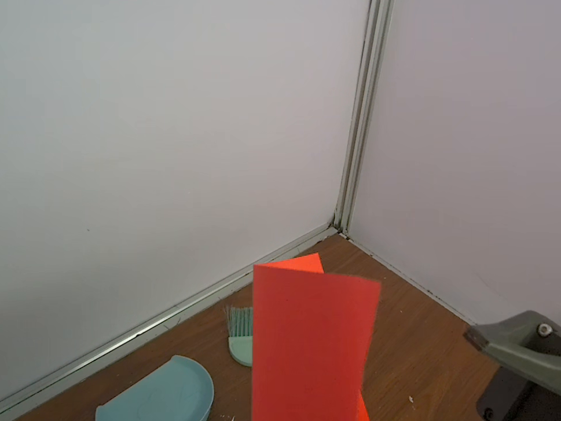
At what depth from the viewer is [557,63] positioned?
0.509 meters

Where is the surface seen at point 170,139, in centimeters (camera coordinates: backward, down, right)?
(-57.0, -8.8, -14.4)

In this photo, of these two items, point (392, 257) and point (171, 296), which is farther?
point (392, 257)

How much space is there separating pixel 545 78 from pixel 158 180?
1.887ft

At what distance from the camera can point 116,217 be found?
567 millimetres

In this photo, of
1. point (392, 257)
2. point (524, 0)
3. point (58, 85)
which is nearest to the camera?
point (58, 85)

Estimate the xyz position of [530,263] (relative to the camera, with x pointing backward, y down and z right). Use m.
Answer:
(-0.617, 0.086, 0.435)

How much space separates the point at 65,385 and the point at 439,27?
30.12 inches

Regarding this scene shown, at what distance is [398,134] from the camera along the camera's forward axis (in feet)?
2.432

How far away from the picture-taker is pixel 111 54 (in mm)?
478

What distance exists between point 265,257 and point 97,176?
0.372m

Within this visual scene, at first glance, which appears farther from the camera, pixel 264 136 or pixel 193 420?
pixel 264 136

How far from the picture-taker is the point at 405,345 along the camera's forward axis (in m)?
0.667

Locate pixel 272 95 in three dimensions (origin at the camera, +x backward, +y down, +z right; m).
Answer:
(-0.654, -0.172, -0.007)

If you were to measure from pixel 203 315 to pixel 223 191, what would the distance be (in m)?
0.209

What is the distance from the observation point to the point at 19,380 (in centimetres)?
57.9

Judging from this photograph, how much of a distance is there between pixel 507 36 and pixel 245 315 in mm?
593

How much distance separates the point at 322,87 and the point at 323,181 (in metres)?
0.198

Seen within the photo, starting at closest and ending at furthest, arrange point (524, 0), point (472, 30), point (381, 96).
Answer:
point (524, 0) < point (472, 30) < point (381, 96)

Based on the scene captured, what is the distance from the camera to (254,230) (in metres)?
0.766

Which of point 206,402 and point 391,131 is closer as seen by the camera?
point 206,402

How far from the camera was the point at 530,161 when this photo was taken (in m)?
0.572

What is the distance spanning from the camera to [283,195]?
77.8cm
